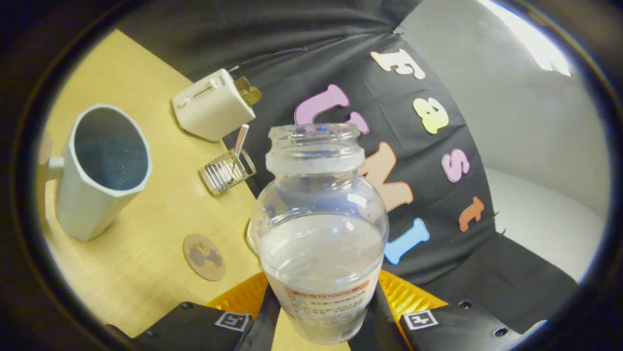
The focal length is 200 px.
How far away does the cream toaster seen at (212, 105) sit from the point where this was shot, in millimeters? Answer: 373 mm
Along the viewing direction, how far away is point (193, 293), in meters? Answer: 0.145 m
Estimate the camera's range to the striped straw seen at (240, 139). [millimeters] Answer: 354 mm
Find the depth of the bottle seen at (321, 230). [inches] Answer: 2.9 in
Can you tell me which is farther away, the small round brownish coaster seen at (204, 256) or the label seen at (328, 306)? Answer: The small round brownish coaster
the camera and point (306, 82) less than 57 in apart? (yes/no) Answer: Yes
